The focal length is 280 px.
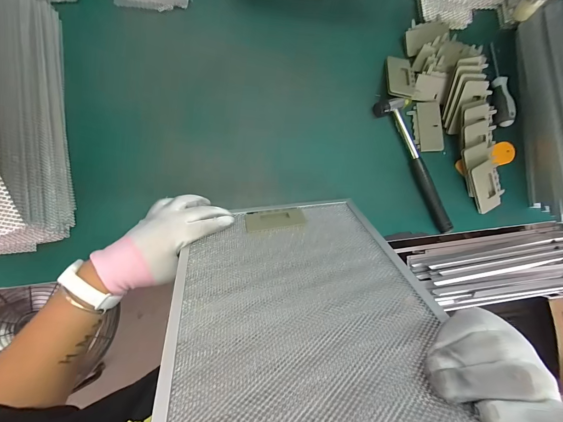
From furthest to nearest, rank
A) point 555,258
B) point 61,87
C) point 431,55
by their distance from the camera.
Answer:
point 555,258 → point 431,55 → point 61,87

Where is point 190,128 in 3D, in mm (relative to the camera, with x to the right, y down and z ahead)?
(-143, -129, 441)

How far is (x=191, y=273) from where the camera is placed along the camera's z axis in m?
0.324

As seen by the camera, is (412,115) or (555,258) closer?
(412,115)

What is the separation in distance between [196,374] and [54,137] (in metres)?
0.382

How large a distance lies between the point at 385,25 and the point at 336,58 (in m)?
0.107

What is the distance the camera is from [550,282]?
0.731m

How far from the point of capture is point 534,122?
0.469 metres

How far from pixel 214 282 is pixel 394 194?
333mm

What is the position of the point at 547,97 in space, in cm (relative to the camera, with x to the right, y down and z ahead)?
(40.9, -17.5, 43.2)

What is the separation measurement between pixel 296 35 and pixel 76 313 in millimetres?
501

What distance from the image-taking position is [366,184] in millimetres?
475

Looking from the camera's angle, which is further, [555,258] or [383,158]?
[555,258]

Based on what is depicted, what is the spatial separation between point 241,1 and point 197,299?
0.464 meters

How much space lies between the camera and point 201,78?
1.419ft

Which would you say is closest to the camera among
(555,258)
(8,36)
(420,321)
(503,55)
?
(420,321)

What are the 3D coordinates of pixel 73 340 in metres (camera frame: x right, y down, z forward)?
(-0.233, 0.146, 0.315)

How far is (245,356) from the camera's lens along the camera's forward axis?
24.1 centimetres

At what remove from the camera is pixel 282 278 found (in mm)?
313

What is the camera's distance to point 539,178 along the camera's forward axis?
0.467m

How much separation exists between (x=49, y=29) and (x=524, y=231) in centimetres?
105.8

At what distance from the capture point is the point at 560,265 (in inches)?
27.21

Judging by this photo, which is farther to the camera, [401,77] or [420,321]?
[401,77]
